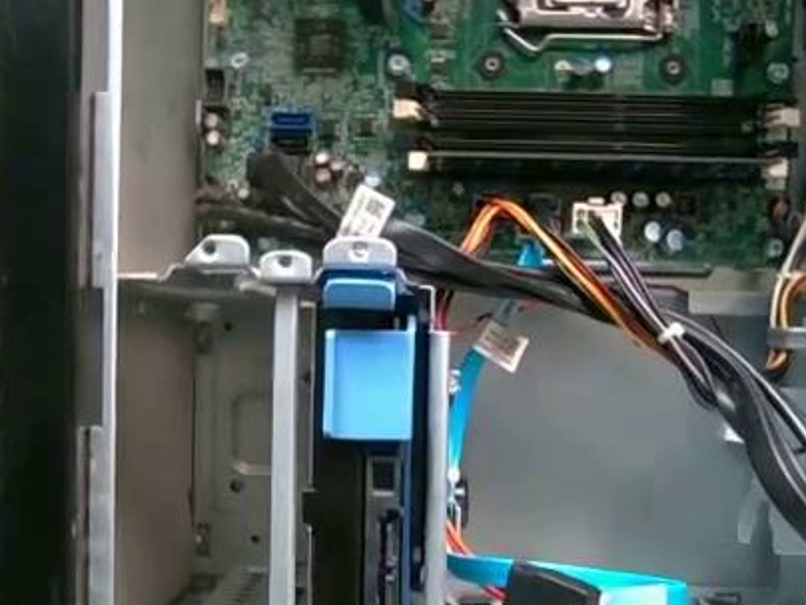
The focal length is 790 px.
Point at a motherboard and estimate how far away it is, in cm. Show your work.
Position in the image: (561, 38)
Edges: (206, 64), (795, 70)
Span in the image = √((795 - 206)² + (70 - 64)²) = 589 px
Actual span ≈ 24.2 cm
Distance = focal length · actual span / span in the image = 790 · 24.2 / 589 = 32.5 cm
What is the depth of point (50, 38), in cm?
17.1
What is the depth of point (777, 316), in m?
0.31
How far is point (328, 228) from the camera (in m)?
0.27
